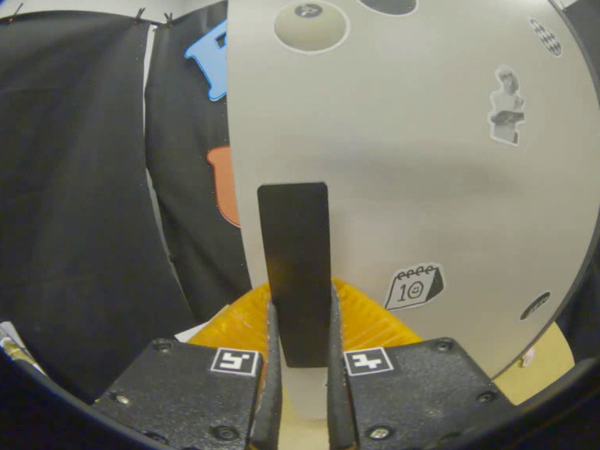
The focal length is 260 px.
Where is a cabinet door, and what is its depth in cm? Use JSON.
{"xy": [419, 156], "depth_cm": 15.7}
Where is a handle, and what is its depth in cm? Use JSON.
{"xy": [294, 266], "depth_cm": 12.1}
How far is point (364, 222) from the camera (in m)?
0.167
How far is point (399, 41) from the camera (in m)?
0.142
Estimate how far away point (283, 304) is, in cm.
12.2
